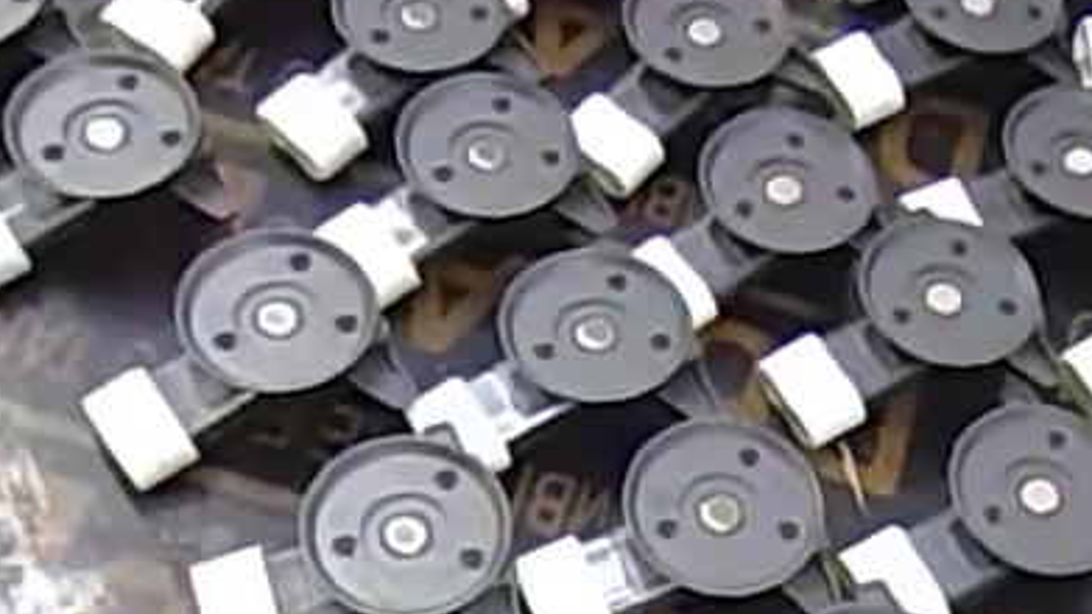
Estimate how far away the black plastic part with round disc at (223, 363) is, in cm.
40.3
